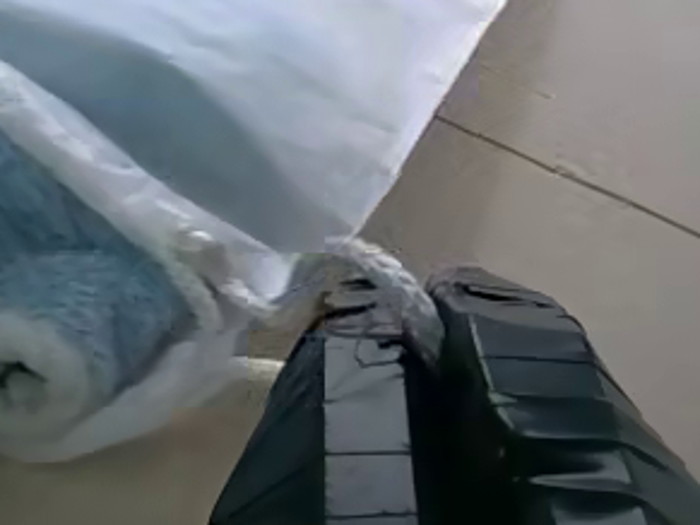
Is the surface at (342, 92) less than 80 mm out from the lens?
No.
Which one is less deep in the scene, the surface at (645, 266) or the surface at (42, 213)? Use a full sentence.
Of the surface at (645, 266) and the surface at (42, 213), the one in front from the camera's view is the surface at (42, 213).
I'm wondering how far the surface at (42, 213) is from the surface at (477, 405). Use a full sentence.
In the real scene, the surface at (477, 405) and the surface at (42, 213) are separated by 103 mm, point to point.
Less than 200 mm from the camera: is that where the surface at (540, 458) is?
Yes.
